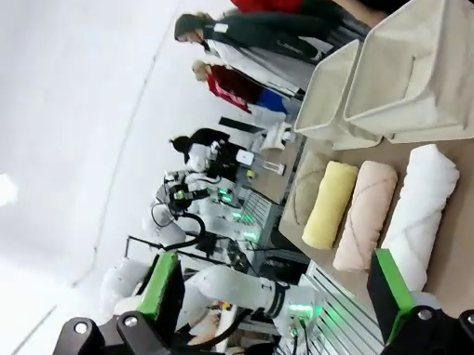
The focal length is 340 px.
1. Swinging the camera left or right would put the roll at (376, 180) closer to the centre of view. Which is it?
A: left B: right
B
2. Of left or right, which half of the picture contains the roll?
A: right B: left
A
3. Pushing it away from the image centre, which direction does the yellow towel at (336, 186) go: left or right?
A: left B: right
B
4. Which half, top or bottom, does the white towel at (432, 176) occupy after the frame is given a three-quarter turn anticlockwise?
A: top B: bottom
B
